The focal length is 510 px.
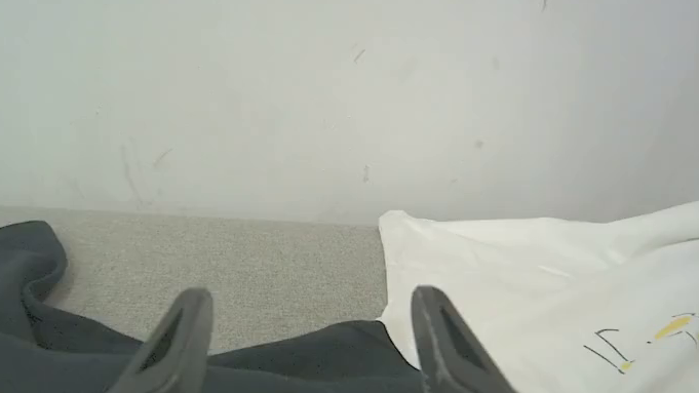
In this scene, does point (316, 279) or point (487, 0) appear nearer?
point (316, 279)

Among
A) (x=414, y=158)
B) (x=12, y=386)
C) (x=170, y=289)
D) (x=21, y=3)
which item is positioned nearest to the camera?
(x=12, y=386)

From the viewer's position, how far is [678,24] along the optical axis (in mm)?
566

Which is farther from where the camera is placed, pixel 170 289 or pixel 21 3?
pixel 21 3

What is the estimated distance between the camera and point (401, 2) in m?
0.515

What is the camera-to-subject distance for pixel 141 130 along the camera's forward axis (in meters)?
0.536

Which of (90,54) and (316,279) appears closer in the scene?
(316,279)

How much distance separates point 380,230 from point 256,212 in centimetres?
20.8

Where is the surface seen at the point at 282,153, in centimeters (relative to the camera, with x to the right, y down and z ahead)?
(-7.5, -4.7, 57.0)

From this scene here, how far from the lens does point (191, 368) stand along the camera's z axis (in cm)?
8.5

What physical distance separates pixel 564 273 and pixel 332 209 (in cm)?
28.7

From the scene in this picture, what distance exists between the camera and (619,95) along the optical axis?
0.597 meters

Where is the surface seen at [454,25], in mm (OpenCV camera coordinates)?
(105, -173, 533)

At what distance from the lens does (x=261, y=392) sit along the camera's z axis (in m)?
0.225

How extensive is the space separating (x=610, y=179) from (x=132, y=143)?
0.567 meters

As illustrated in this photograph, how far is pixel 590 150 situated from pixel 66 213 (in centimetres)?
56.8

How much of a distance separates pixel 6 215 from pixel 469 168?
1.545ft

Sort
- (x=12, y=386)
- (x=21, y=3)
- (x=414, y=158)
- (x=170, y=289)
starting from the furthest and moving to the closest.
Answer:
(x=414, y=158) > (x=21, y=3) > (x=170, y=289) > (x=12, y=386)

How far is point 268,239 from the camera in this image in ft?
1.313

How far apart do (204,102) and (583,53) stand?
40.7cm

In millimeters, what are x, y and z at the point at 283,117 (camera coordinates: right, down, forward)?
(-72, -84, 552)

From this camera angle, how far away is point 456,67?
1.815 feet

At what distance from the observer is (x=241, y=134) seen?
55.4 centimetres
